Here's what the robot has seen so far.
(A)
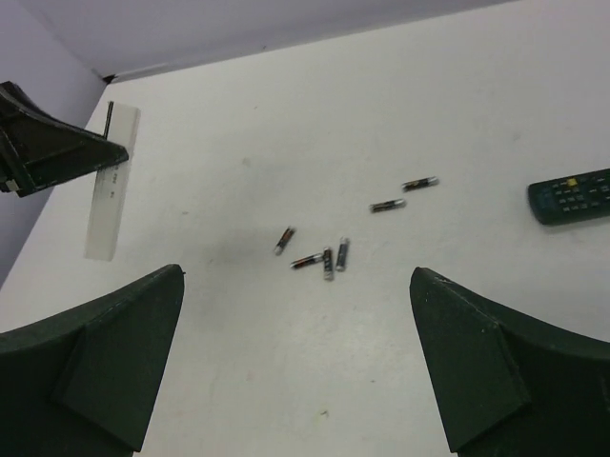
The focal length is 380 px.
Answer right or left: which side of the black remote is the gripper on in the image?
left

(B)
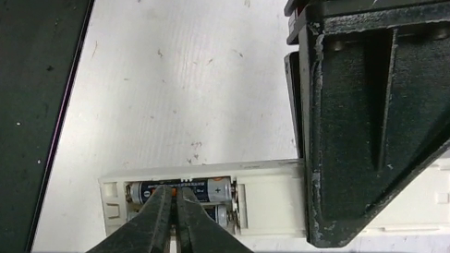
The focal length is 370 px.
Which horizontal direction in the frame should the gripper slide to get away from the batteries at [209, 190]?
left

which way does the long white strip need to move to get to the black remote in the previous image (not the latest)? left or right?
right

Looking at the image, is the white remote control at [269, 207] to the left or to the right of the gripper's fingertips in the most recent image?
right

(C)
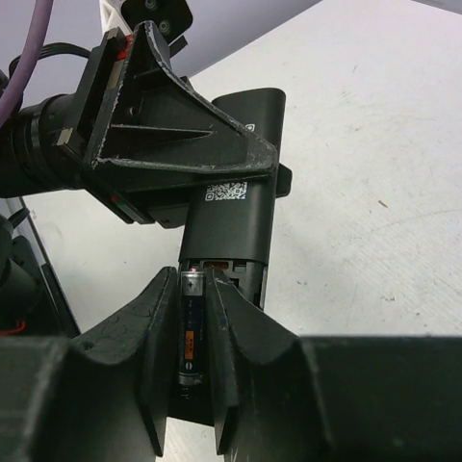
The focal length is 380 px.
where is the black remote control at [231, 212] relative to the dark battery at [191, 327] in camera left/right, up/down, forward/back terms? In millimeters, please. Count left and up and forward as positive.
-16, 44, 18

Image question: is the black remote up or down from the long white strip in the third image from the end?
down

